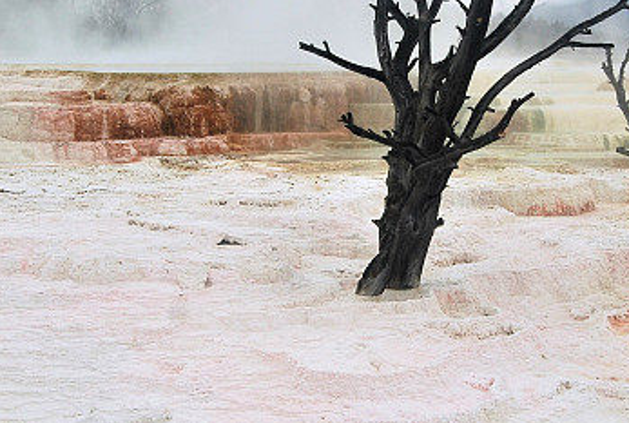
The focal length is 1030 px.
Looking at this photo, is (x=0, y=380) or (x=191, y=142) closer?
(x=0, y=380)

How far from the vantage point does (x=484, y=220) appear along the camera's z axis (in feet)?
28.6

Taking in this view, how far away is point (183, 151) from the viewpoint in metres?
14.2

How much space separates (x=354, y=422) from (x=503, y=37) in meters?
2.70

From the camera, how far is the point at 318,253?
717 cm

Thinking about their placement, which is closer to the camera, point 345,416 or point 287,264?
point 345,416

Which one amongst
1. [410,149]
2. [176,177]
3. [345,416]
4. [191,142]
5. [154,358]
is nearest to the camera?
[345,416]

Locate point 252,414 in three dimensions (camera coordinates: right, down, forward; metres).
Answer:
(-0.22, 0.76, 3.96)

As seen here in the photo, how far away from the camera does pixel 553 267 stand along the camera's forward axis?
648 cm

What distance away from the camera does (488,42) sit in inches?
221

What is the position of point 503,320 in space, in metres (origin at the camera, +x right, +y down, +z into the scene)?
(0.98, 0.57, 5.34)

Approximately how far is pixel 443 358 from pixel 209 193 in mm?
5237

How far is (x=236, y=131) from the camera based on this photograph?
16449mm

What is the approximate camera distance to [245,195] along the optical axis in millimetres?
9330

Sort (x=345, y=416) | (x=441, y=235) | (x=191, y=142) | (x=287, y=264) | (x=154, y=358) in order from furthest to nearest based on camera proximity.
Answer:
(x=191, y=142), (x=441, y=235), (x=287, y=264), (x=154, y=358), (x=345, y=416)

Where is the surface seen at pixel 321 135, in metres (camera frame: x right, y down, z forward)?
(0.13, -1.22, 16.58)

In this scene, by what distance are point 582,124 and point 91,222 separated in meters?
11.7

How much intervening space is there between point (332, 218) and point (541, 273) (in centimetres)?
222

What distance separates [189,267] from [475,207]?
373 centimetres

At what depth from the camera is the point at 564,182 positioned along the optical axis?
10523 millimetres

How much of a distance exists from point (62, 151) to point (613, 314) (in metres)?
8.61

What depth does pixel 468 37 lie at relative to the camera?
5545 millimetres

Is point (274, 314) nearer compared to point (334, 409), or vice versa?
point (334, 409)
